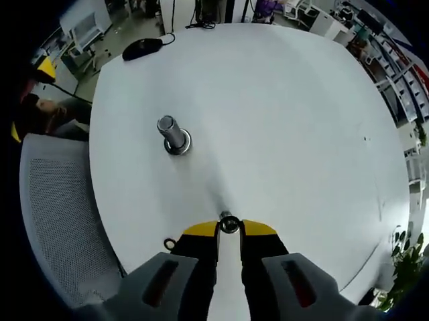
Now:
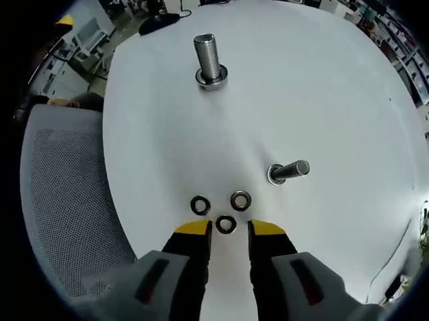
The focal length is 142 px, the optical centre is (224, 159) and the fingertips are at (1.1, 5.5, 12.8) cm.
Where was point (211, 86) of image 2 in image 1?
[177, 152]
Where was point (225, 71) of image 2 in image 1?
[189, 139]
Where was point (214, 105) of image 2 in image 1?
[181, 165]
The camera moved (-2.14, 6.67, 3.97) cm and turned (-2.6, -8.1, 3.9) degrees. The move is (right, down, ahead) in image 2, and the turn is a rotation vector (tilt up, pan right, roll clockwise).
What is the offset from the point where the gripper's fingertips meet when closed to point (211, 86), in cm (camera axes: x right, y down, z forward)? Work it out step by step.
Same point in image 1: (177, 152)
Lens distortion: too large to triangulate
Depth by eye ≈ 13.9 cm
Right of the camera ≈ -1.4 cm
Down from the camera ≈ -8.0 cm
From the fingertips = (right, down, depth) - fingertips = (-1.4, -8.0, 13.9) - (1.1, 5.5, 12.8) = (-2.5, -13.5, 1.1) cm
Between the fingers? no
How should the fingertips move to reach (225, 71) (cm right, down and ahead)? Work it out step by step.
Same point in image 1: (189, 139)
Lens distortion: too large to triangulate
Depth by eye ≈ 13.5 cm
Right of the camera ≈ 0.1 cm
Down from the camera ≈ -9.8 cm
From the fingertips = (right, down, depth) - fingertips = (0.1, -9.8, 13.5) - (1.1, 5.5, 12.8) = (-1.0, -15.3, 0.7) cm
Between the fingers? no
